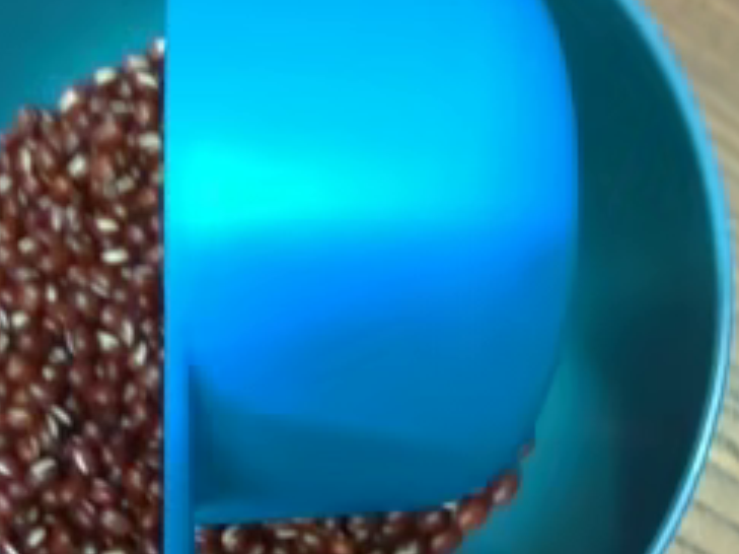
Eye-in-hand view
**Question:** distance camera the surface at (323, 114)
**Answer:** 10.1 cm.

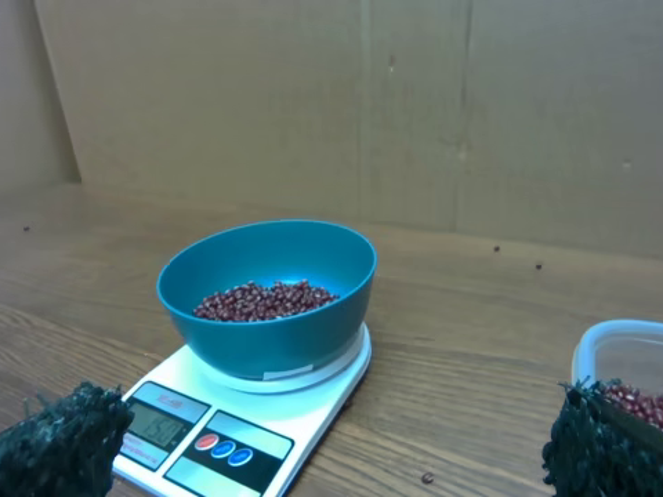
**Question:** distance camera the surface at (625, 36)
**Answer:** 46.7 cm.

